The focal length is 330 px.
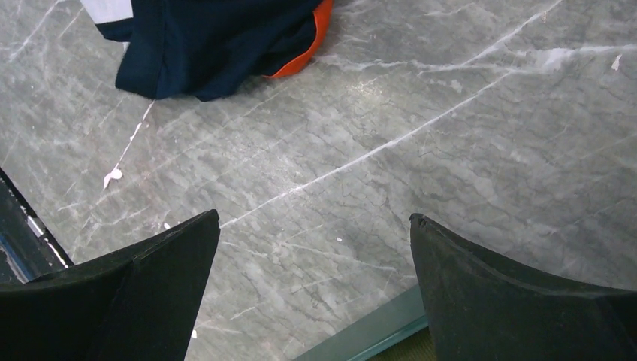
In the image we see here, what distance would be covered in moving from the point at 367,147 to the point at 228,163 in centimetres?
12.1

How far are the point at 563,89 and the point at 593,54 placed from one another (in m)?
0.02

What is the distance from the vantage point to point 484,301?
0.257 ft

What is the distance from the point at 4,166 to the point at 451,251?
0.52m

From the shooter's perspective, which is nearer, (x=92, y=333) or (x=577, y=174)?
(x=92, y=333)

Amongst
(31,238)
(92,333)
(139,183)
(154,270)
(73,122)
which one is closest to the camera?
(92,333)

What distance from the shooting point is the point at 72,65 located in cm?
33.4

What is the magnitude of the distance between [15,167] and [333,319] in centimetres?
41.5

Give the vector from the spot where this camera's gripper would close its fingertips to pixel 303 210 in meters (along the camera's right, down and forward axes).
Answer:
(-0.011, 0.006, 0.110)

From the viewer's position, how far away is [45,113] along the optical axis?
356 mm

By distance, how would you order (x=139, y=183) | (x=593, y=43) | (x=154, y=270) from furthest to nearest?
(x=139, y=183) → (x=593, y=43) → (x=154, y=270)

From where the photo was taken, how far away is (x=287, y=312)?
0.896ft

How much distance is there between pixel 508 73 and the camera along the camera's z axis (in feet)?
0.66

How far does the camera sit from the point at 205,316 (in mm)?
304

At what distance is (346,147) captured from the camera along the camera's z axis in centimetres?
24.3

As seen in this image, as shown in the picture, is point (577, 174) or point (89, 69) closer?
point (577, 174)

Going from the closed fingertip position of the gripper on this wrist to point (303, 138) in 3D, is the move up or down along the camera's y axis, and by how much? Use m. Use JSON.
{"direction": "up", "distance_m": 0.050}

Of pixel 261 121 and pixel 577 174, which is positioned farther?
pixel 261 121

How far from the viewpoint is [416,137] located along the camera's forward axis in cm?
22.5

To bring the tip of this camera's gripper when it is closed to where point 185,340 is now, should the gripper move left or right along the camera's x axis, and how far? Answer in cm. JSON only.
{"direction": "left", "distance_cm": 4.4}

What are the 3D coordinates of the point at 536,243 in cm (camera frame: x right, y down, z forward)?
(13.5, 4.1, 20.5)

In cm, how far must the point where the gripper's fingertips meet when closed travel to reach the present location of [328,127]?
11.3

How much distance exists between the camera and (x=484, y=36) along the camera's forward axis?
0.672 ft

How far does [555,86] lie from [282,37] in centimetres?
17.6

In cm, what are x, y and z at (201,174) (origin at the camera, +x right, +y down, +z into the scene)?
(-11.0, -0.4, 29.0)

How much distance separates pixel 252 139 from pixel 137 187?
141 millimetres

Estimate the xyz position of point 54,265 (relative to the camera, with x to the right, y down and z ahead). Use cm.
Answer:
(-31.3, 10.1, 37.4)
